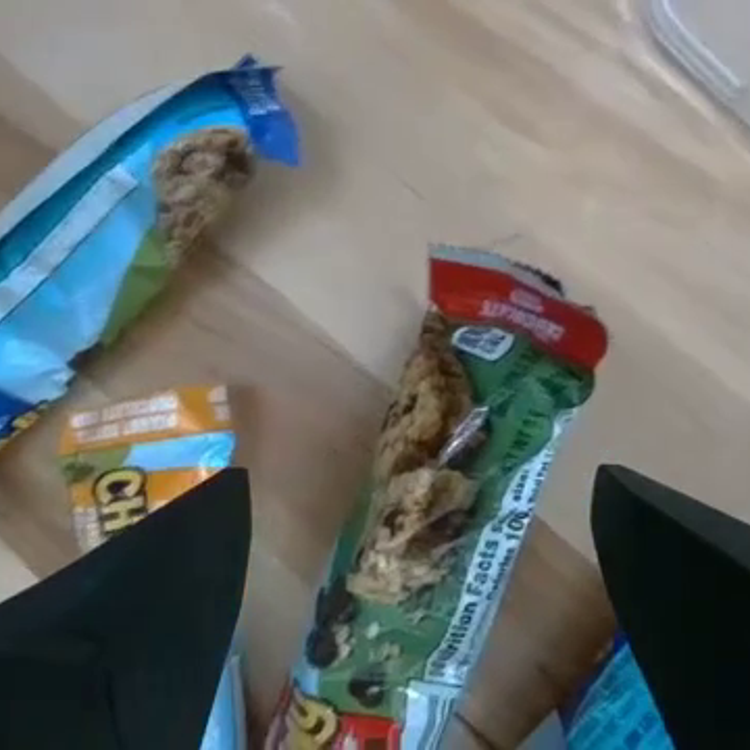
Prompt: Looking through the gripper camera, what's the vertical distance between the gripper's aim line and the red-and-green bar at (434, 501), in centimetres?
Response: 0.7 centimeters down

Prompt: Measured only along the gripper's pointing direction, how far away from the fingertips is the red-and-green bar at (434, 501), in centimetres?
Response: approx. 0.9 centimeters

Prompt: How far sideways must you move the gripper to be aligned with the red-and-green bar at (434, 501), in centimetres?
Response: 0.3 centimeters right

